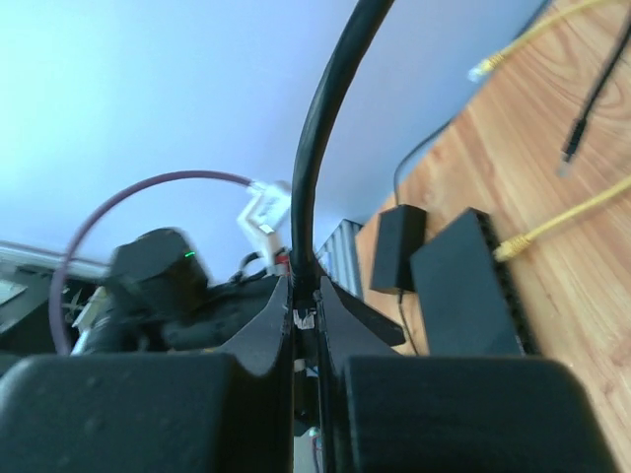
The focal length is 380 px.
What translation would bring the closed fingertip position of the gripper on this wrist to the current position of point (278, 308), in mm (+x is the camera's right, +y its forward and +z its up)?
(-8, -39, -1)

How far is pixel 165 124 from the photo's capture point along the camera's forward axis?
528 mm

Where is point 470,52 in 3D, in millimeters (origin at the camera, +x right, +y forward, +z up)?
(197, 465, 224)

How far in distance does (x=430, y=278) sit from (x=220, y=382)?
1.297 ft

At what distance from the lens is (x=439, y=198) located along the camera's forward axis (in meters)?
0.465

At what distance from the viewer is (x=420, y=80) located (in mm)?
492

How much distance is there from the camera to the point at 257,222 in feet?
1.028

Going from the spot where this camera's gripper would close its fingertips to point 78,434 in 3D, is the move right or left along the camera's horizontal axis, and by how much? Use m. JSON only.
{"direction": "left", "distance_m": 0.018}

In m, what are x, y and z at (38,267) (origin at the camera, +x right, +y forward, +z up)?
(-0.527, 0.731, -0.064)

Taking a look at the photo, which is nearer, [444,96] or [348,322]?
[348,322]

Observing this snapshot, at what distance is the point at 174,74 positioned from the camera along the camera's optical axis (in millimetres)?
475

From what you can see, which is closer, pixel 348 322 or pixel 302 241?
pixel 348 322

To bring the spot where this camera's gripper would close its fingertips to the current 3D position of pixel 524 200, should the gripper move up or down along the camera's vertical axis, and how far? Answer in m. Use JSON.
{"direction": "up", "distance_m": 0.052}

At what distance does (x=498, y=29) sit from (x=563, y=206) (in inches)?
10.07

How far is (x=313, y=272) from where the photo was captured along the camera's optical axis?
0.131 m

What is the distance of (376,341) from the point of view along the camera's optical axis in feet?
0.288

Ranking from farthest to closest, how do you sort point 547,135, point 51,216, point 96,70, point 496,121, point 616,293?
point 51,216 → point 96,70 → point 496,121 → point 547,135 → point 616,293

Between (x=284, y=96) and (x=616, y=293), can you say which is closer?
(x=616, y=293)

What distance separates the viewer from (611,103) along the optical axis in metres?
0.298

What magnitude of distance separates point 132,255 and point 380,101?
375mm

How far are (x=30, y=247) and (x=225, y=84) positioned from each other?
0.528 metres

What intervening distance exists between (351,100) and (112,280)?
37.3cm

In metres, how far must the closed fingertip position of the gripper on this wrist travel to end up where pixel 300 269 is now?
0.022

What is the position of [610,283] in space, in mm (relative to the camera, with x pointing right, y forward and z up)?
(211, 265, -34)

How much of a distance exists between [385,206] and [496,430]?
0.564 metres

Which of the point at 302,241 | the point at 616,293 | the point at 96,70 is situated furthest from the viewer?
the point at 96,70

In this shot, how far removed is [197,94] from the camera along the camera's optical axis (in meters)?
0.496
